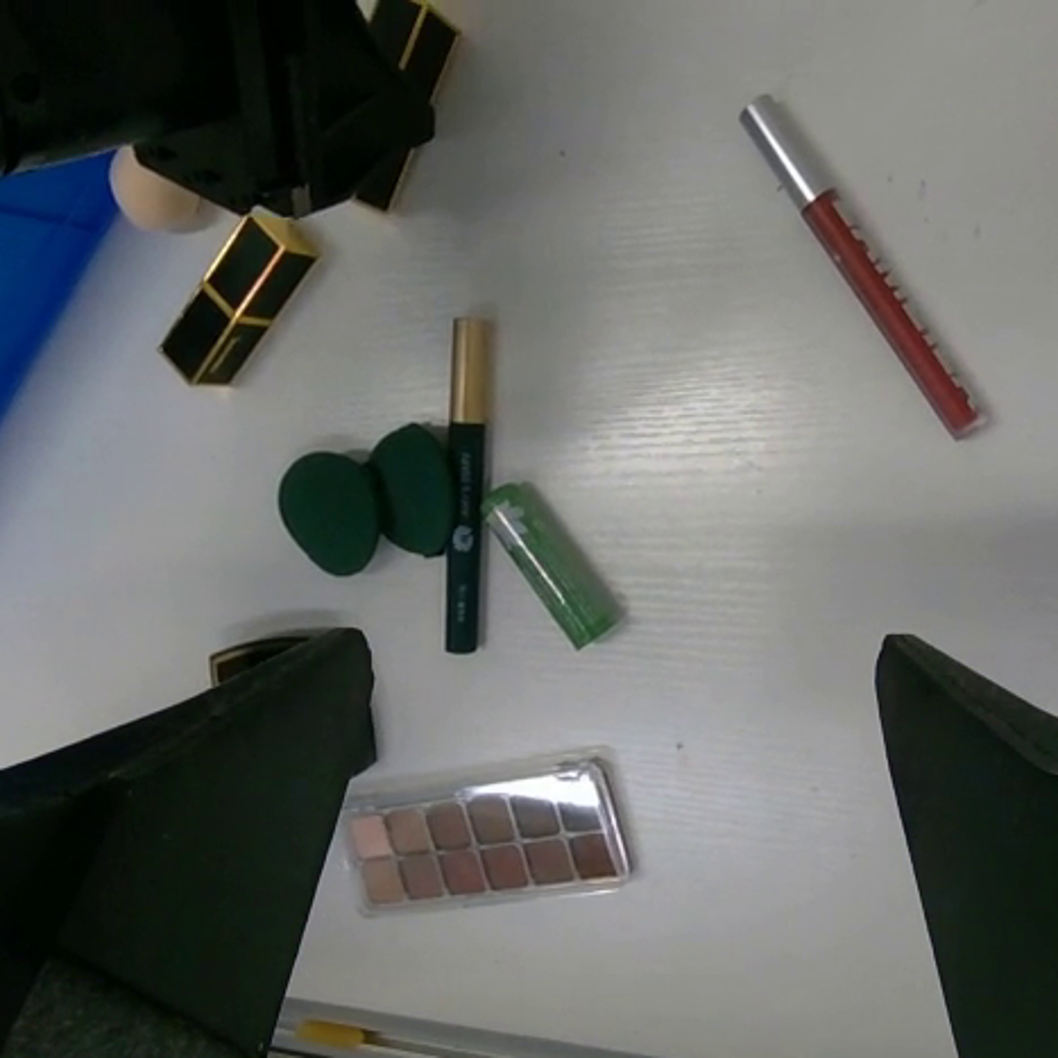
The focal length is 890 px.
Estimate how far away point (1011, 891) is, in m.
0.094
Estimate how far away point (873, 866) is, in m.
0.326
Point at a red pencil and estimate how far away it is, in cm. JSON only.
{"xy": [762, 118], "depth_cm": 29.4}
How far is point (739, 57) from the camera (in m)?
0.304
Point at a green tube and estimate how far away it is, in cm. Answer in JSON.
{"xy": [526, 526], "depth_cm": 33.5}
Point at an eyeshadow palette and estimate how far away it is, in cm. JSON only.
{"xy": [515, 832], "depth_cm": 36.5}
